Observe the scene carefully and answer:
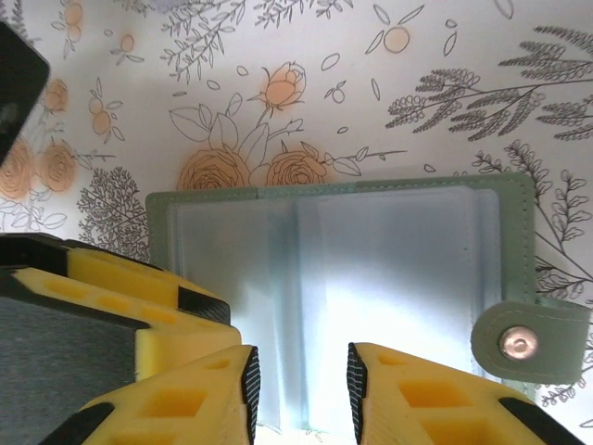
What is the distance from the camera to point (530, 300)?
12.2 cm

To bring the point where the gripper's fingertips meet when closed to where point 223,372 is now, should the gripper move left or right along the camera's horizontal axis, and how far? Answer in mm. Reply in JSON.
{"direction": "left", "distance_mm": 17}

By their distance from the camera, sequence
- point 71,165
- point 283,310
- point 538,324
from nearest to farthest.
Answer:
point 538,324 < point 283,310 < point 71,165

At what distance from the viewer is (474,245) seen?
12.6 cm

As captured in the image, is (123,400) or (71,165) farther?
(71,165)

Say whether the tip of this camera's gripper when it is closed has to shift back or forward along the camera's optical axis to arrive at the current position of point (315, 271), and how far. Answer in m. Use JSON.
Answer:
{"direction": "forward", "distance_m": 0.048}

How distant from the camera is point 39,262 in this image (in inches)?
4.81

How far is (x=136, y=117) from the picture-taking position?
7.09 inches

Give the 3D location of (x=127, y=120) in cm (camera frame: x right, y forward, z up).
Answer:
(-8.7, 18.2, 5.2)

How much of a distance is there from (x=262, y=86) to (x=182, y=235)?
0.249 feet

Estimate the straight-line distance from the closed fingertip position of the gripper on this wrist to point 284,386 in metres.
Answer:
0.065

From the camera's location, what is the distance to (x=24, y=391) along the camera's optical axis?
0.075 meters

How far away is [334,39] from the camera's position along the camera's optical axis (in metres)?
0.140

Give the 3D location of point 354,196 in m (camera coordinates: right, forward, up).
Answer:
(0.021, 0.138, 0.010)

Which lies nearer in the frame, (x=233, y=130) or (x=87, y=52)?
(x=233, y=130)

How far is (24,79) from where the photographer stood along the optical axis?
0.363ft

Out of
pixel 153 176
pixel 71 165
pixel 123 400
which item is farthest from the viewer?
pixel 71 165

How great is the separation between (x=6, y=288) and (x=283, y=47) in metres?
0.126

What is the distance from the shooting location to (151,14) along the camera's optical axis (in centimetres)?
17.2

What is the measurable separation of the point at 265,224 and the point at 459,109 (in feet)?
0.275

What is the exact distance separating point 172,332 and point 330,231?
2.77 inches

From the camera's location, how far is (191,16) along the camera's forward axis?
0.164 meters

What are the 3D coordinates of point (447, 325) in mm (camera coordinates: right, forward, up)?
(53, 129, -37)

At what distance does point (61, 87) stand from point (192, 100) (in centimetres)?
9.0

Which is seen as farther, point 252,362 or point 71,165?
point 71,165

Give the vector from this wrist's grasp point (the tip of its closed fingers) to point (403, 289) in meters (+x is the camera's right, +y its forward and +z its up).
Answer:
(0.037, 0.039, 0.011)

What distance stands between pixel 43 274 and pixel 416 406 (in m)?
0.095
